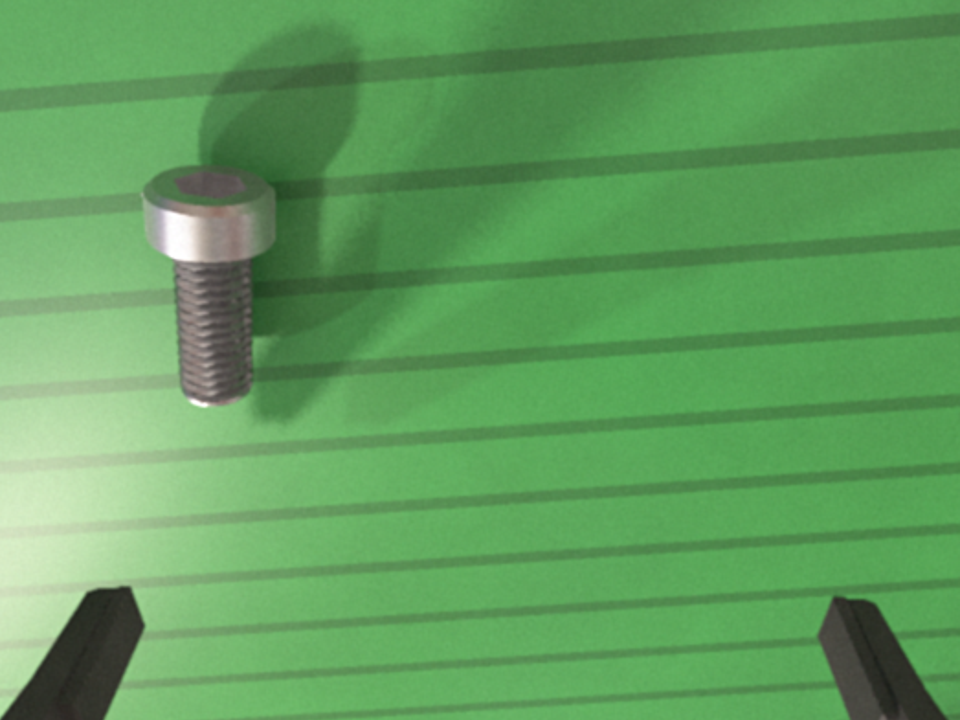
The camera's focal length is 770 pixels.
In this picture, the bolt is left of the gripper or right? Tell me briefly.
Left, no doubt.
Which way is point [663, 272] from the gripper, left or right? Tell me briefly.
Confirmed: right.
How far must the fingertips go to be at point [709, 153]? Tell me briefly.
I'd put it at 73 mm.
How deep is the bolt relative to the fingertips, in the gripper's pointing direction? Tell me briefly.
It's 12 mm.
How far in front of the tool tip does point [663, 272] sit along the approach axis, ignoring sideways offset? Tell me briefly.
24 mm ahead.
